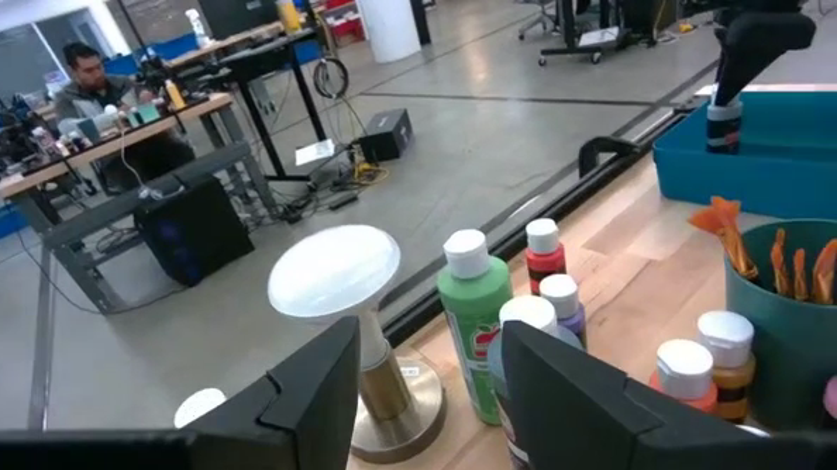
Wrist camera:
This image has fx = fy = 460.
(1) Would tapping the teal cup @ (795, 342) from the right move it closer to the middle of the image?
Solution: Yes.
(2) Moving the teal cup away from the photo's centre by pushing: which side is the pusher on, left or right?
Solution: Left.
